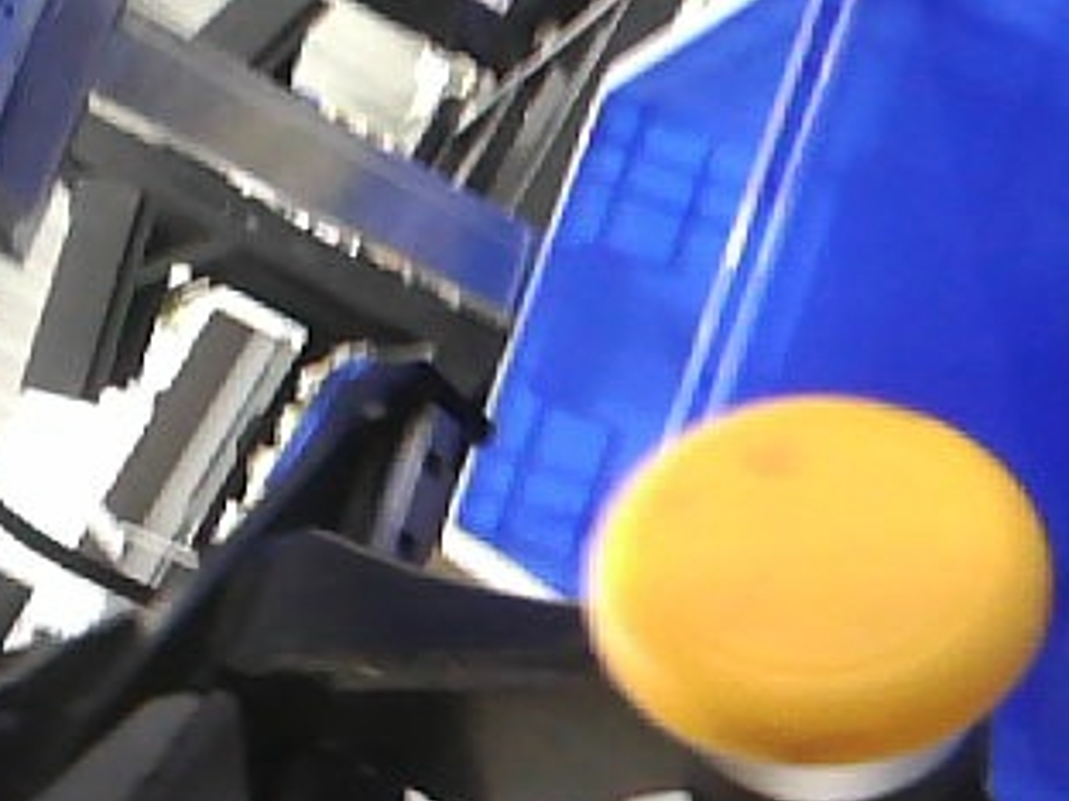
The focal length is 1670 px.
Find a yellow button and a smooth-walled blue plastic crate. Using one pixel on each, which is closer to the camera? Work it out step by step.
Yellow button: at (820, 569), depth ~ 13.9 cm
Smooth-walled blue plastic crate: at (690, 142), depth ~ 110.6 cm
Comparison: 13.9 < 110.6
Closer to the camera: yellow button
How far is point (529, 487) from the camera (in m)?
1.059
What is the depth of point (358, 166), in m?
1.101
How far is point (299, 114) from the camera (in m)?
1.092
